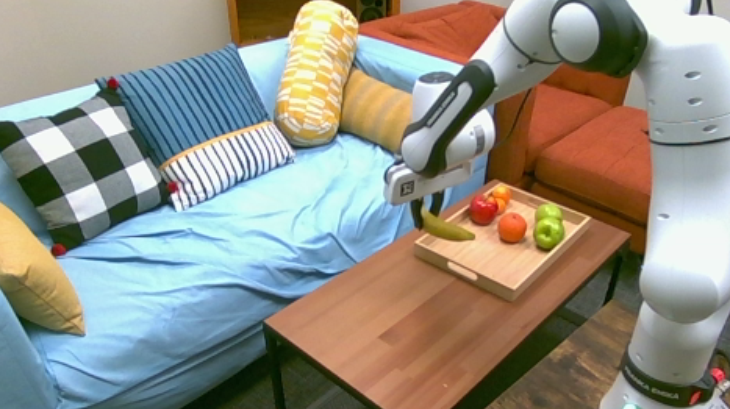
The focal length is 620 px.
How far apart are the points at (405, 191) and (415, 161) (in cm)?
17.5
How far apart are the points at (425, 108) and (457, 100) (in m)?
0.17
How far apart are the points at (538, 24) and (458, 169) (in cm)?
46.1
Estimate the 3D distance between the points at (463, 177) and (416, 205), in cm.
11.6
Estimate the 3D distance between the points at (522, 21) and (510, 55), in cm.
5.5
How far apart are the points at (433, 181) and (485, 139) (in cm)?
19.1
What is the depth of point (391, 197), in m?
1.23
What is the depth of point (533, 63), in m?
0.89
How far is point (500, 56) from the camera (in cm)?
90.7
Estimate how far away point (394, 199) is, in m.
1.23
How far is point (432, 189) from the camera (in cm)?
127.2
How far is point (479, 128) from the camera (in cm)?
108.3
